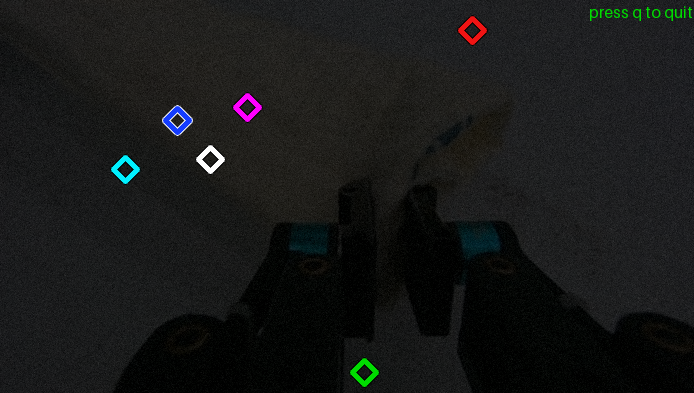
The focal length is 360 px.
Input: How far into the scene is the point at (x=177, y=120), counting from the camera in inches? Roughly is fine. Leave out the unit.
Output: 5
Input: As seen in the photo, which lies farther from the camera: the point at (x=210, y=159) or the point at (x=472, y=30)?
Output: point at (x=472, y=30)
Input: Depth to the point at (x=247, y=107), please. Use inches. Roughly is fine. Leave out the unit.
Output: 5
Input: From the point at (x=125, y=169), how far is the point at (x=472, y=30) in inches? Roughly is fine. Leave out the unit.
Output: 8
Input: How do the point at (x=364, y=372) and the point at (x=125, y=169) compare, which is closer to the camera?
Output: point at (x=364, y=372)
